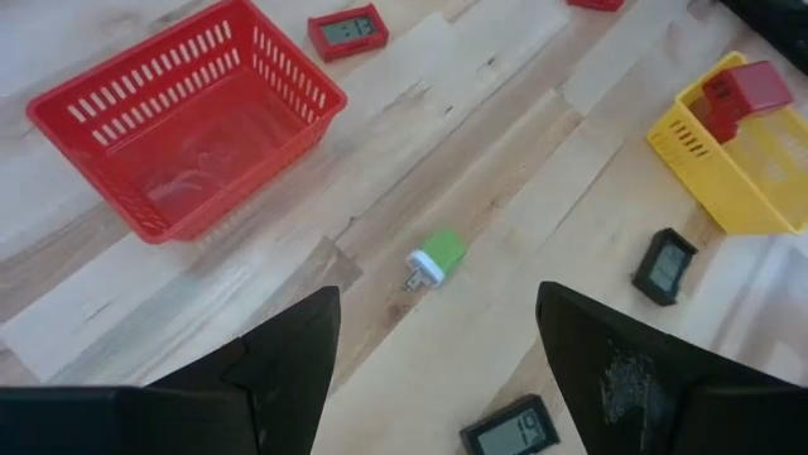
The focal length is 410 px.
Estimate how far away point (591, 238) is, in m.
0.358
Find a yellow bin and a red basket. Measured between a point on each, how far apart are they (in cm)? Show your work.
Yellow bin: at (730, 188), depth ≈ 35.7 cm
Red basket: at (181, 124), depth ≈ 30.4 cm
Difference across the image ≈ 45.7 cm
Depth difference = 35.7 − 30.4 = 5.3 cm
Total distance = √(difference across the image² + depth difference²) = √(45.7² + 5.3²) = 46.0 cm
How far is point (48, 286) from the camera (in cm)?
25.8
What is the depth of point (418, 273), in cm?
30.3
